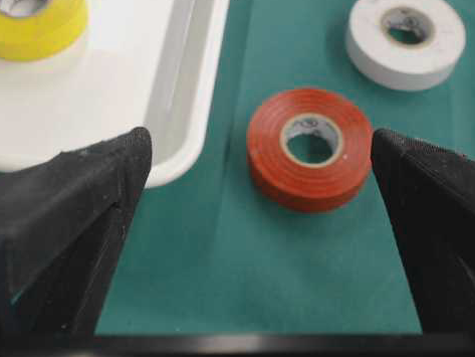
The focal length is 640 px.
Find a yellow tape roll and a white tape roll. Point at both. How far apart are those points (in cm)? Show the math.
Yellow tape roll: pixel (24, 5), depth ≈ 42.1 cm
White tape roll: pixel (390, 13), depth ≈ 42.5 cm
Difference across the image ≈ 24.2 cm
Depth difference = 42.5 − 42.1 = 0.4 cm
Straight-line distance = √(difference across the image² + depth difference²) = √(24.2² + 0.4²) = 24.2 cm
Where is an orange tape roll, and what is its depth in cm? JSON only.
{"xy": [303, 186], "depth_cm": 34.6}
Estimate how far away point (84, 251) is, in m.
0.135
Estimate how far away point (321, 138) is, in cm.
38.4
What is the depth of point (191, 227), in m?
0.350
